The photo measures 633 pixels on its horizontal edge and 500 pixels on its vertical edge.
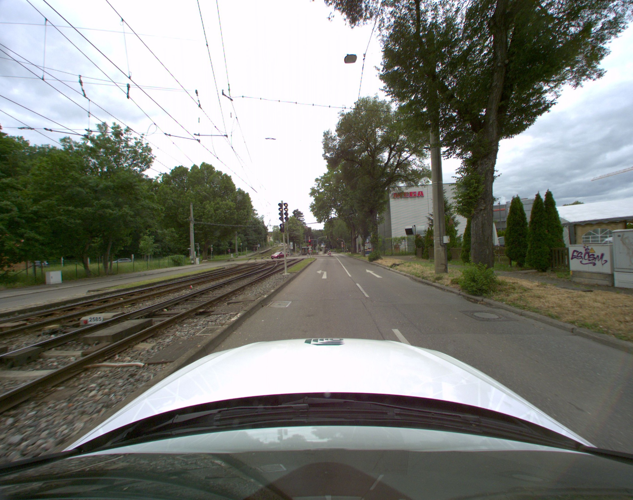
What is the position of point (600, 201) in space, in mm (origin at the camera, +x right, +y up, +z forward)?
(13969, 2316, 11851)

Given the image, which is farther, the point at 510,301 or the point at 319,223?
the point at 319,223

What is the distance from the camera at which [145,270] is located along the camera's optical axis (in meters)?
29.2

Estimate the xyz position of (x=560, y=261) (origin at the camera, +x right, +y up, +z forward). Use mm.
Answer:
(9602, -526, 9475)

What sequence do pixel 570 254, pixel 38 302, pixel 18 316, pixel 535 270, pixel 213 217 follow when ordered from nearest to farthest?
pixel 18 316 → pixel 570 254 → pixel 38 302 → pixel 535 270 → pixel 213 217

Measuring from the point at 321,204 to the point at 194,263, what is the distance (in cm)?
2485

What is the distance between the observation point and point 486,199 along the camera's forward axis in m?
7.40

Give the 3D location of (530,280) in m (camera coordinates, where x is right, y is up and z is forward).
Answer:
(7.12, -1.08, 8.06)

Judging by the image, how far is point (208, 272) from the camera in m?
20.6

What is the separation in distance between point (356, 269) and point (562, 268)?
35.6ft

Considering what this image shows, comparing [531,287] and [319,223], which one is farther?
[319,223]

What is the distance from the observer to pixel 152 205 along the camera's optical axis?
23.7 metres

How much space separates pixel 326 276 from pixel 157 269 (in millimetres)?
28690

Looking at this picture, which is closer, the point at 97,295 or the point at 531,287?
the point at 531,287

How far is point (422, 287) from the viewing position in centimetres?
897

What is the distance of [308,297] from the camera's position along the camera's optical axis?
7616 millimetres

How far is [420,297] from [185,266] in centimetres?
3770

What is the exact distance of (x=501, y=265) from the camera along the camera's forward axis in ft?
40.3

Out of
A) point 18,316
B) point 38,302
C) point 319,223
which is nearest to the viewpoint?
point 18,316

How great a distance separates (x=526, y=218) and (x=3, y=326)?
18469 millimetres

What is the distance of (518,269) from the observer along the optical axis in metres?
11.2

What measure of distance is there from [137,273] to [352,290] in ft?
89.4

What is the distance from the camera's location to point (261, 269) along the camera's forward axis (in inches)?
873
